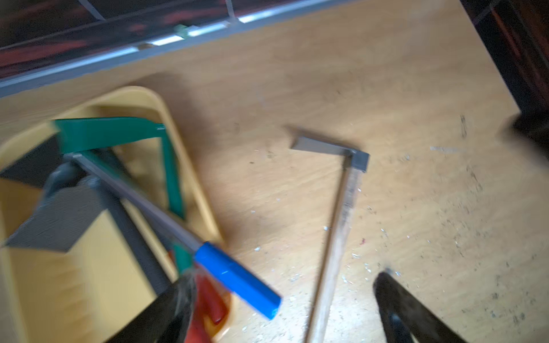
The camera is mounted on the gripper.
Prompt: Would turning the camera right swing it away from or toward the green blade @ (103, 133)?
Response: away from

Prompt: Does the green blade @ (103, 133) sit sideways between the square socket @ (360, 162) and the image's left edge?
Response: yes

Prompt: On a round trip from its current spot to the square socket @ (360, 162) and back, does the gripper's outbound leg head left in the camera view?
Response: no

